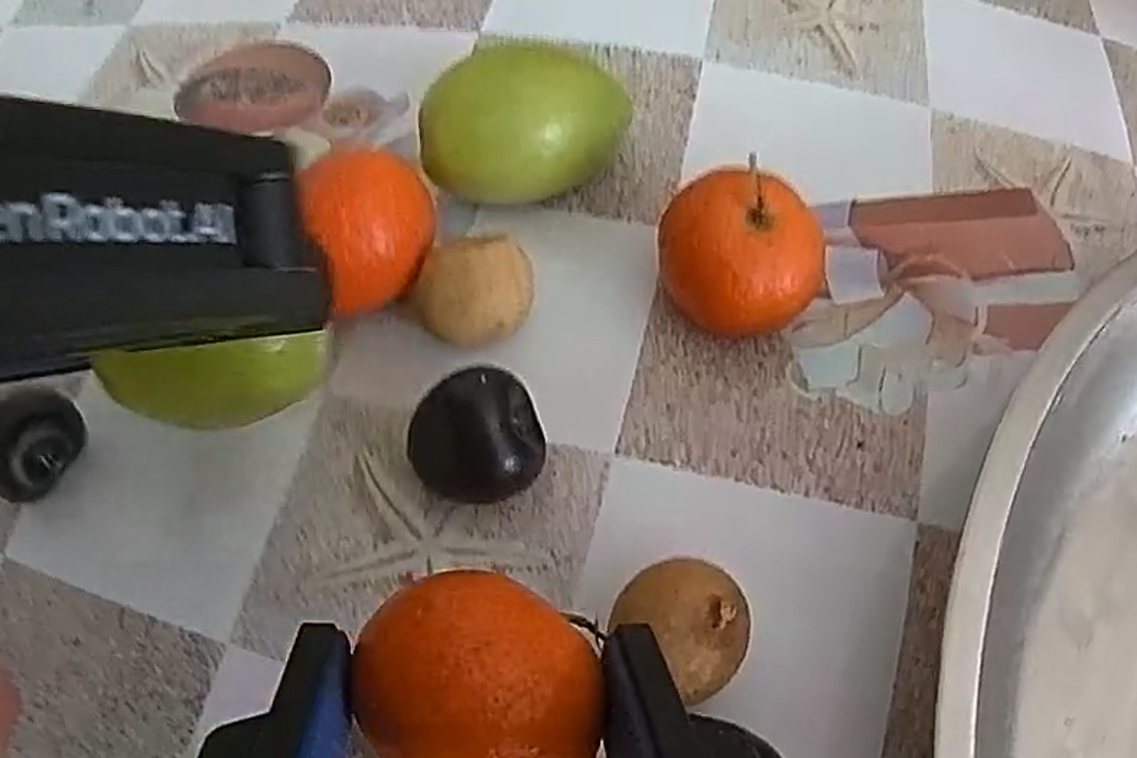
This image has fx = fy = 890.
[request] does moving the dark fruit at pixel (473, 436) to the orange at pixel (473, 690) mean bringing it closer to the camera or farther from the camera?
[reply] closer
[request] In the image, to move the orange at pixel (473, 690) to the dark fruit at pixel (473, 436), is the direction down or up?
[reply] up
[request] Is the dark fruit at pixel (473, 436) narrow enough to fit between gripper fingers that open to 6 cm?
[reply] Yes
